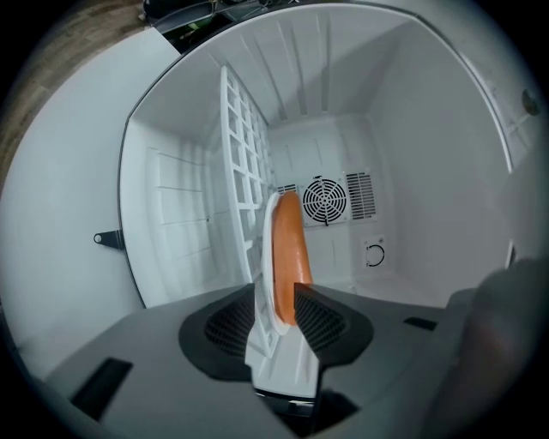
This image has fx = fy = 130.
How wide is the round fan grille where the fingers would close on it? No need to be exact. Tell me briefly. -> About 8 cm, judging by the image.
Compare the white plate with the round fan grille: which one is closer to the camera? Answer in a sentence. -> The white plate is closer.
